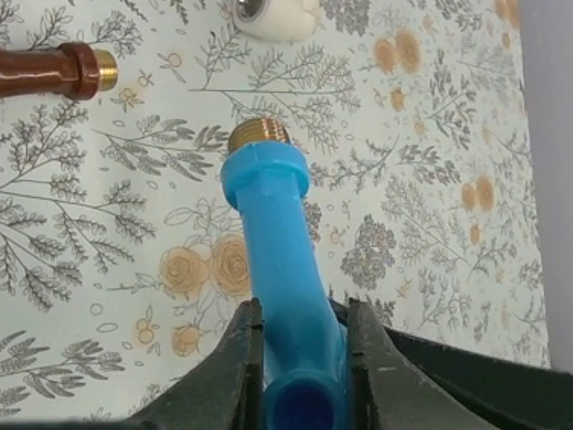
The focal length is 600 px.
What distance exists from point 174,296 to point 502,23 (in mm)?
566

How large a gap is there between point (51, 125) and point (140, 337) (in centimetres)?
11.7

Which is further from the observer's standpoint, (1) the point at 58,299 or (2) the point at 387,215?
(2) the point at 387,215

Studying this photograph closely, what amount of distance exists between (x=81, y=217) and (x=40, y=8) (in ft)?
0.340

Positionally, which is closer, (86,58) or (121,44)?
(86,58)

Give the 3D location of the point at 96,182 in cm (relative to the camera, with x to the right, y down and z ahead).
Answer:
(-9.7, -1.6, 31.3)

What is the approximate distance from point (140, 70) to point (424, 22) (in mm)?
334

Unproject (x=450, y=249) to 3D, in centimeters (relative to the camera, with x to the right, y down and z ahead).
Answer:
(15.7, 3.3, 56.4)

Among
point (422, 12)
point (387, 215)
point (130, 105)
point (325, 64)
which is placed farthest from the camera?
point (422, 12)

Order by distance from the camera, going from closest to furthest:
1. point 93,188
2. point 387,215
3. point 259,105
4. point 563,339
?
point 93,188 → point 259,105 → point 387,215 → point 563,339

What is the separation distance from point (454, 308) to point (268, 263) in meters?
0.442

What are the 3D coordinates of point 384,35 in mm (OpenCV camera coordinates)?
(86, -155, 522)

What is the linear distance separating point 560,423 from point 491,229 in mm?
516

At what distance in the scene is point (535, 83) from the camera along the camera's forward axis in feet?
2.572

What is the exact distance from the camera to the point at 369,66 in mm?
499

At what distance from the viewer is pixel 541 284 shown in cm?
71.7

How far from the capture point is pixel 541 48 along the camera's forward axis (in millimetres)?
778

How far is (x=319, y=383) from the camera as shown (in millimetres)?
124

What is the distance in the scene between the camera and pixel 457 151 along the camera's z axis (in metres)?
0.594

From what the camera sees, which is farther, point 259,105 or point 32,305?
point 259,105

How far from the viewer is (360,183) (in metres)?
0.473

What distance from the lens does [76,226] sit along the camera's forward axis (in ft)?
0.989

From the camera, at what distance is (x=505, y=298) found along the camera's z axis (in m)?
0.641
